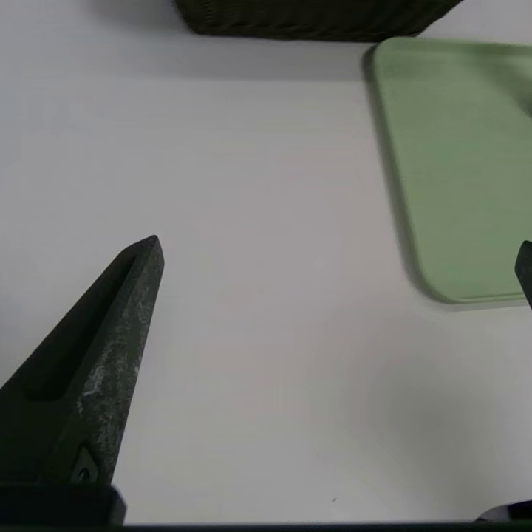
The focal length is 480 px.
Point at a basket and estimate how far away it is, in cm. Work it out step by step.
Location: (320, 24)
Edges: (185, 21), (434, 21)
Size in pixels = 434 - 185 = 249 px
Real size ≈ 22.5 cm
Distance = focal length · real size / size in pixels = 480 · 22.5 / 249 = 43.4 cm
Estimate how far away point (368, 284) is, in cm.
36.8
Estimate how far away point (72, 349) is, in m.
0.087
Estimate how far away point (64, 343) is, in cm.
8.6
